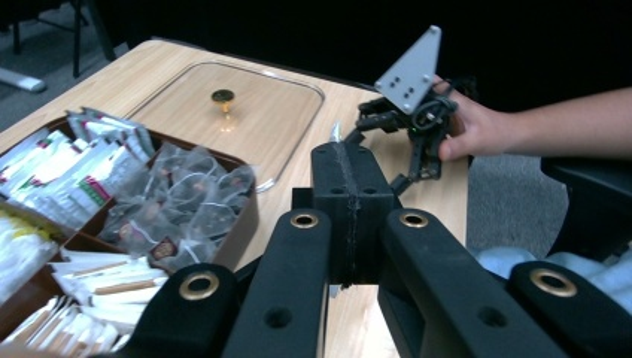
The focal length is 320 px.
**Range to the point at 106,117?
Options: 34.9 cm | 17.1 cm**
34.9 cm

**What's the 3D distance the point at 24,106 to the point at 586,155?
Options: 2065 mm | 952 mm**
2065 mm

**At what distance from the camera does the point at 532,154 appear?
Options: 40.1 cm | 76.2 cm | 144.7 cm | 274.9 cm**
40.1 cm

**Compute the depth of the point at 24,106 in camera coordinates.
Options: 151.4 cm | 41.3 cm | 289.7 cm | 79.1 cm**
151.4 cm

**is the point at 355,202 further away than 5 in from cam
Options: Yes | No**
No

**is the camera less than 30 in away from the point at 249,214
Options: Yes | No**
Yes

